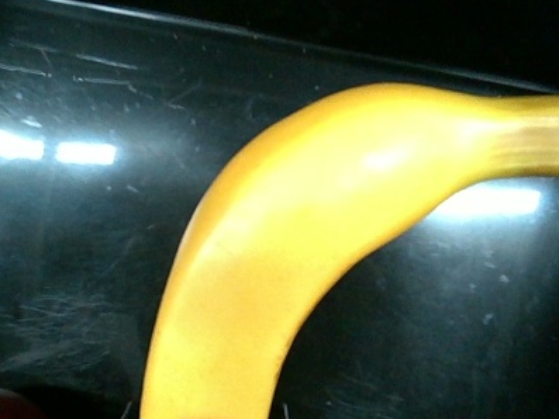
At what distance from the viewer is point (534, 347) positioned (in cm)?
18.9

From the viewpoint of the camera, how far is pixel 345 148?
0.113 meters

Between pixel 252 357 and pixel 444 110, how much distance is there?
65 millimetres

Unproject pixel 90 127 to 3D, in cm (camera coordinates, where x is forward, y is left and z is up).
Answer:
(19.5, 6.8, 3.0)

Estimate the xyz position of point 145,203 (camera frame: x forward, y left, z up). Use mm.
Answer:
(193, 48, 2)

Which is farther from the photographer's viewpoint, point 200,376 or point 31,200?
point 31,200

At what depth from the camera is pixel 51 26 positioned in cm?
19.6

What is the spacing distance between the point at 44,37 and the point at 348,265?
146 millimetres

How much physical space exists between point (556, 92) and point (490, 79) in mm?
22

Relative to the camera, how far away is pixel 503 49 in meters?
0.175

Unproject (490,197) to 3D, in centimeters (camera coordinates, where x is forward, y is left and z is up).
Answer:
(19.1, -7.1, 0.4)

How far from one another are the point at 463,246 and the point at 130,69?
0.132m

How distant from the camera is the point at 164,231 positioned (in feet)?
0.631

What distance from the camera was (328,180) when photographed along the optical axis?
112 millimetres

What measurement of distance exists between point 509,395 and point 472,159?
0.111 m

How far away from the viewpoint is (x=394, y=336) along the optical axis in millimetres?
190

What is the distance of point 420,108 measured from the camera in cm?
11.5

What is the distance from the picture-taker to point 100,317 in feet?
0.631

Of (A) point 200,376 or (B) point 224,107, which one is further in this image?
(B) point 224,107

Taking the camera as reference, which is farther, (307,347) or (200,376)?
(307,347)

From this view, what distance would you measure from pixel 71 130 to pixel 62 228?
1.41 inches
